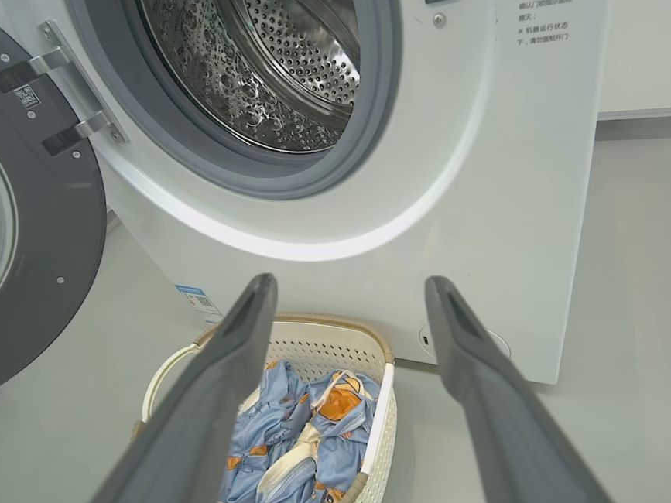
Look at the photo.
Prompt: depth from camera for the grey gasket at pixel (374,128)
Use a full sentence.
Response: The grey gasket at pixel (374,128) is at a depth of 31.8 centimeters.

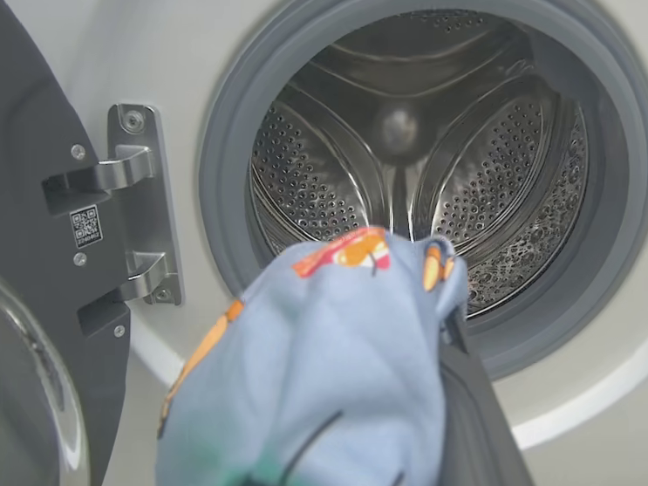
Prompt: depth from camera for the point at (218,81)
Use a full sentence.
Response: The point at (218,81) is at a depth of 24.1 centimeters.

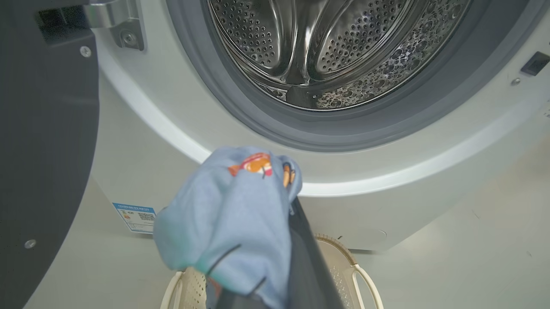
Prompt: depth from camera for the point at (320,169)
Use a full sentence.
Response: The point at (320,169) is at a depth of 28.9 centimeters.

